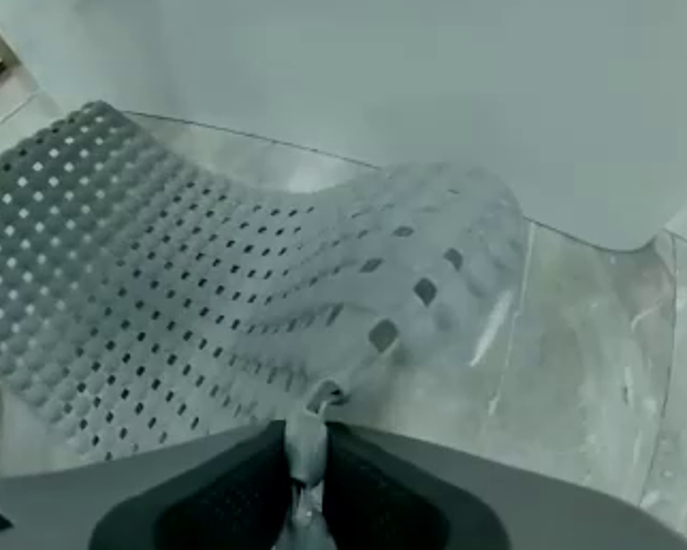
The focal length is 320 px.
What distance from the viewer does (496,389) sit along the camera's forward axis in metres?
0.25

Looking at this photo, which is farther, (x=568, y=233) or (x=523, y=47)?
(x=568, y=233)

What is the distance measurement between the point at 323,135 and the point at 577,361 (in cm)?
35.0

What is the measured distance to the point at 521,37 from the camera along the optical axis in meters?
0.18

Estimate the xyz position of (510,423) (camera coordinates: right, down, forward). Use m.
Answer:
(0.136, 0.118, 0.235)

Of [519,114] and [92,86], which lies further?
[92,86]

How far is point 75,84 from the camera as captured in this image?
543 mm

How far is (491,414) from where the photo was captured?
241mm

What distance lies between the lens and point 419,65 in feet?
0.78

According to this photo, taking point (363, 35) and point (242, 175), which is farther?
point (242, 175)

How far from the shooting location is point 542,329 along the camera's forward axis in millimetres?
264

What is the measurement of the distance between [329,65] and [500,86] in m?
0.16

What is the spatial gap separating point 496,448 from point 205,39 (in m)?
0.51

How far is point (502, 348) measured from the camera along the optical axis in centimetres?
26.2

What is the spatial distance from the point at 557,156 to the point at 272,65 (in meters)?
0.30

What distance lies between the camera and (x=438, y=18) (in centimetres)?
19.8

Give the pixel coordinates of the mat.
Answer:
(171,271)

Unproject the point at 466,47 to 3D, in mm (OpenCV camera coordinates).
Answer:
(97, -171, 209)
